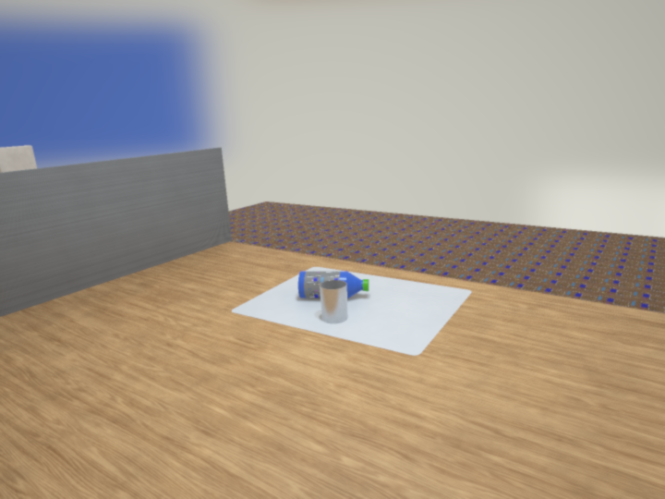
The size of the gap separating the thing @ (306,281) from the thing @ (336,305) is 6 centimetres.
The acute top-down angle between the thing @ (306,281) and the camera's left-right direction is 9 degrees.
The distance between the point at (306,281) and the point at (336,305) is 15 centimetres.
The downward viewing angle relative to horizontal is 16 degrees.
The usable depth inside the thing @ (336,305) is 8 centimetres.
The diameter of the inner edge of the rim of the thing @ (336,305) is 6 centimetres.
